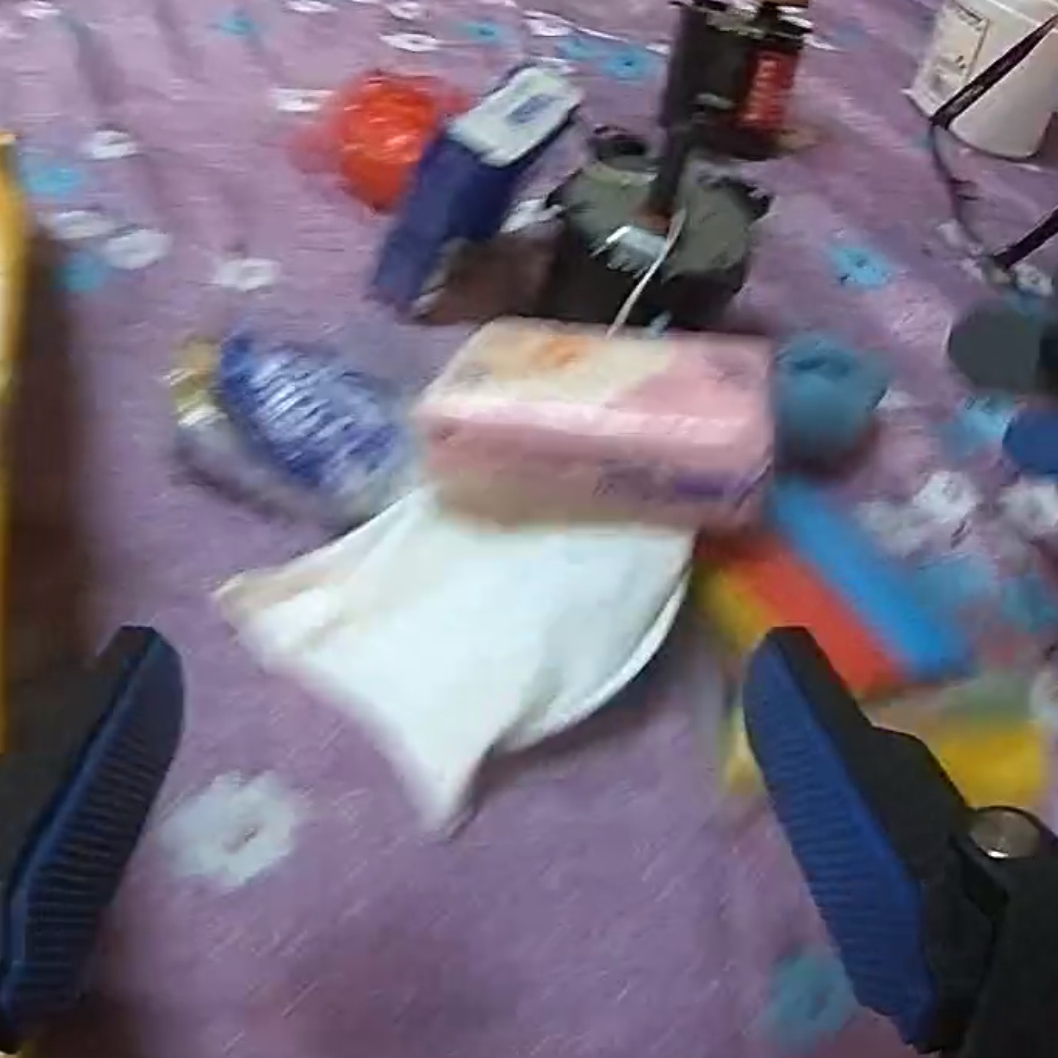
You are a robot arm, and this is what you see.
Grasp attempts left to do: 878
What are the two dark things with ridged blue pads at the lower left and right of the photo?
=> The gripper's fingers
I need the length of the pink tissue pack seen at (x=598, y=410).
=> 0.079 metres.
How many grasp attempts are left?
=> 878 grasp attempts
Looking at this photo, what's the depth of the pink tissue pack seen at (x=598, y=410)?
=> 0.201 metres.
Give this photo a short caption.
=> Gripper over household clutter on purple floral fabric
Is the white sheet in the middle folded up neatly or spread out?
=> It is spread out loosely on the cloth.
